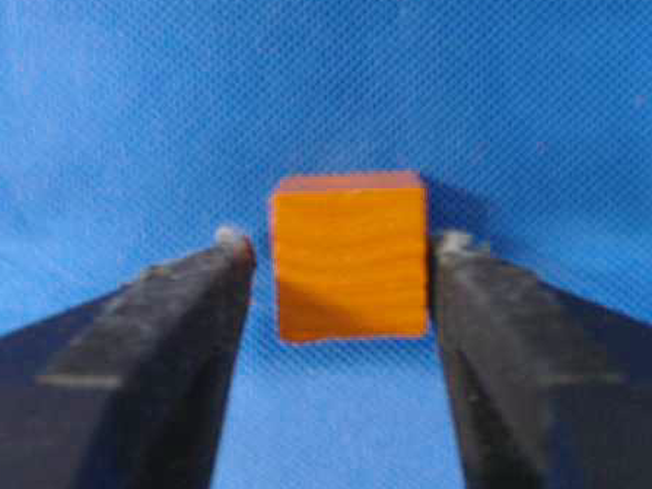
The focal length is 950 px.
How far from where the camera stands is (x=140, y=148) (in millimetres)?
175

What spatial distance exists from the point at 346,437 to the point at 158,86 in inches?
2.96

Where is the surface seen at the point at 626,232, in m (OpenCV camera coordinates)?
(0.056, -0.002, 0.176)

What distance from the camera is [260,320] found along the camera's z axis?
0.590 feet

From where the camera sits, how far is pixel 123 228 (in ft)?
0.582

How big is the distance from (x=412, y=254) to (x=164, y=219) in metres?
0.047

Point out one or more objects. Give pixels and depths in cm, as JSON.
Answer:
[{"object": "small orange wooden cube", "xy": [350, 257], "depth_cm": 16.4}]

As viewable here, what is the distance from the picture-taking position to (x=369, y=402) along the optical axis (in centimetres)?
18.3

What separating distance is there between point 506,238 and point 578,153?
0.067 ft

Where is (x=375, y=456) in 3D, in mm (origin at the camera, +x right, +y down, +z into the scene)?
(10, 41, 185)

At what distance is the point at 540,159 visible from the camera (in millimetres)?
174

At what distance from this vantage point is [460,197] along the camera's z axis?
17.5 centimetres

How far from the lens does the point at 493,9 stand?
0.170m

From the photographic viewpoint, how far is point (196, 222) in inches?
6.96
